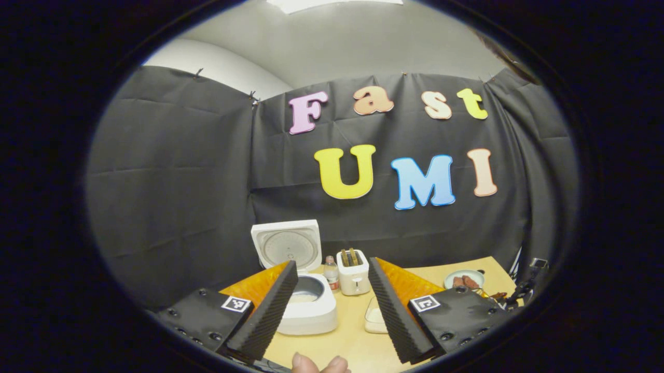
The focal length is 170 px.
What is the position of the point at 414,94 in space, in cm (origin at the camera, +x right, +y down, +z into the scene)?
(53.1, -70.9, 80.5)

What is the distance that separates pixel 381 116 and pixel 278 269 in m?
1.033

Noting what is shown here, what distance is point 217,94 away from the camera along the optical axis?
0.823m

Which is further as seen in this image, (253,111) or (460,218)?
(253,111)

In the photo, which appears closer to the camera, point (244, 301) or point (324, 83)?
point (244, 301)

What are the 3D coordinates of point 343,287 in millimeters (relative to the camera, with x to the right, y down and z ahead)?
(46, 481, 606)

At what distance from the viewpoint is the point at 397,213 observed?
889mm

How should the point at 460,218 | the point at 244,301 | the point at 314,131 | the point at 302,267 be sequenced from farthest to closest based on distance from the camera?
the point at 314,131, the point at 460,218, the point at 302,267, the point at 244,301

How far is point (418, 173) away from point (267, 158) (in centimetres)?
102.2

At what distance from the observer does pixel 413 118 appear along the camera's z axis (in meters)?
0.828

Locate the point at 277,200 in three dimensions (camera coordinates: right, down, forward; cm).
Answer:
(-37.8, 7.6, 108.7)

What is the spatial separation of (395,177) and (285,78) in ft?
9.742

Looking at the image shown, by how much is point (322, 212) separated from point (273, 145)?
0.669 metres

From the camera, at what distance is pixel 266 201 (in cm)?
110.6

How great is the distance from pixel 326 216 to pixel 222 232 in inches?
26.93

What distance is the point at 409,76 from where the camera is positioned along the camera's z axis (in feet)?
2.618

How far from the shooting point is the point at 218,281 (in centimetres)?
68.7

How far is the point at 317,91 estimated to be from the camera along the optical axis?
105.8 centimetres

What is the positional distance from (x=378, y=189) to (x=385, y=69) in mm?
2623

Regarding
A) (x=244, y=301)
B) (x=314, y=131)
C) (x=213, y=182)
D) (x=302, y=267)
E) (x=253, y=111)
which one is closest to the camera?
(x=244, y=301)

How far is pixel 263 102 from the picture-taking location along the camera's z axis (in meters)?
1.233

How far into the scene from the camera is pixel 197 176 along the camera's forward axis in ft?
2.403

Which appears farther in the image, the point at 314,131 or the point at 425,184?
the point at 314,131
